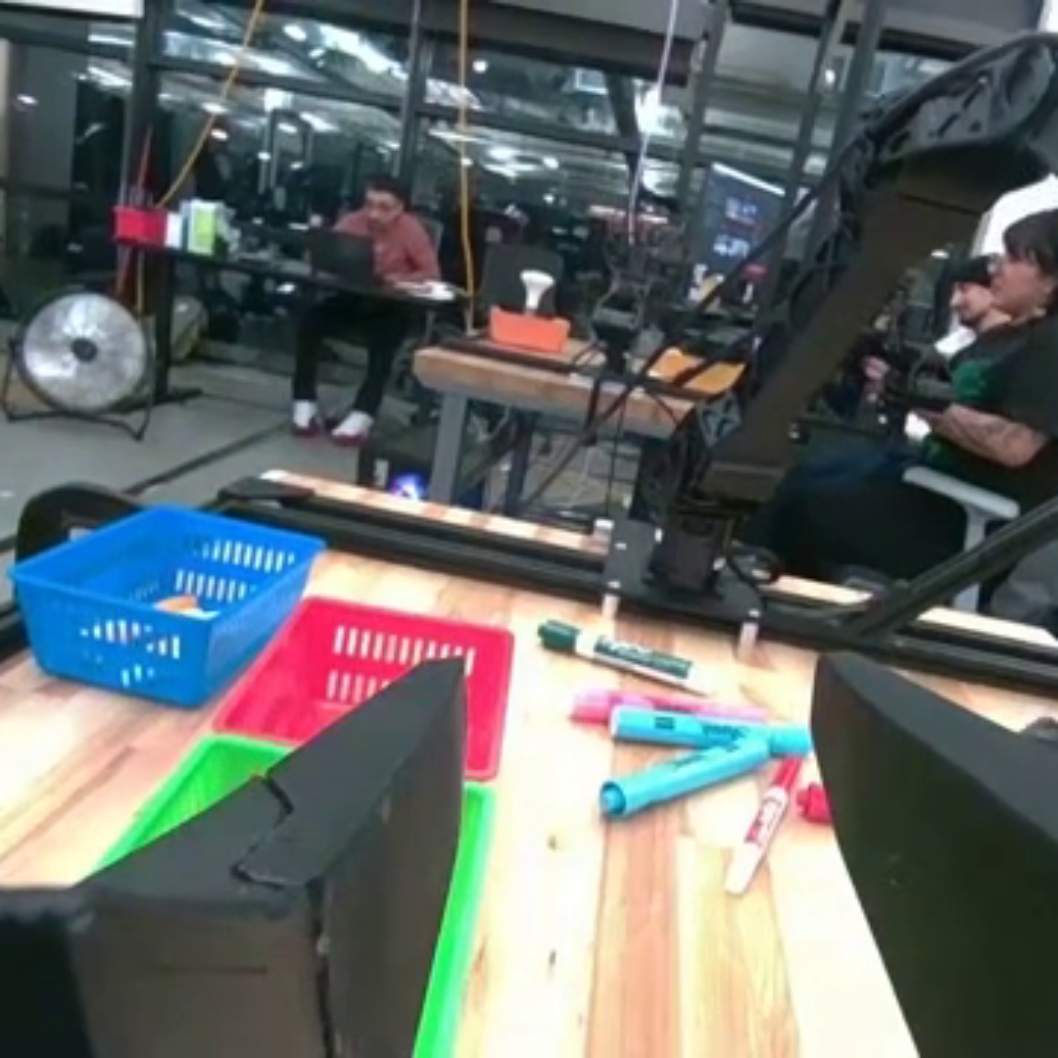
To pass between the fan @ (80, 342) and the pink marker @ (598, 703) without going around either, which side of the pink marker @ (598, 703) should the fingers skim past, right or left?
Left
If the wrist camera rolled 180 degrees about its lens axis, on which side of the fan would the blue marker @ (703, 768) appear, right or left?
Left
Suppose a robot drags the blue marker @ (703, 768) a little to the left. Relative to the image, is that away from the centre or toward the centre?
Toward the centre
